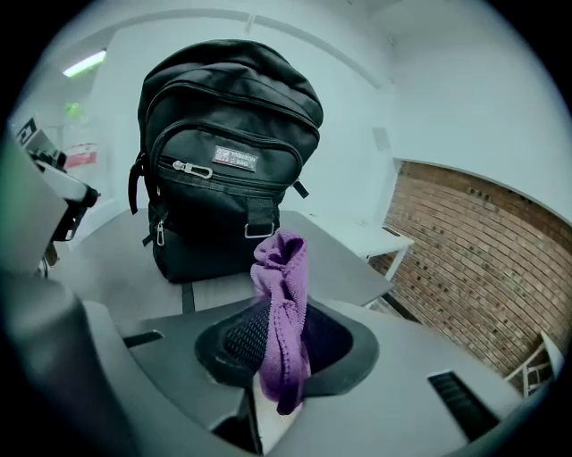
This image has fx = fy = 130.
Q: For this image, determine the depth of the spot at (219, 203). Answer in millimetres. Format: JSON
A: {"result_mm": 163}
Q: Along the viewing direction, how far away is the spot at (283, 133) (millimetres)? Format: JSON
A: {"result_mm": 169}
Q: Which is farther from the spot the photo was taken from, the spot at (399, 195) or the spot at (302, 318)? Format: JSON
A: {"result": "spot at (399, 195)"}
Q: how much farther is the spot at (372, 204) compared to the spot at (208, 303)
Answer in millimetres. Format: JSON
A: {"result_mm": 979}
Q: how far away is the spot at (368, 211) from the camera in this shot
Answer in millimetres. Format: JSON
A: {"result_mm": 1232}
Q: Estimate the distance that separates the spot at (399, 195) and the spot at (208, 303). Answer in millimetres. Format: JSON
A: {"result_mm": 1634}
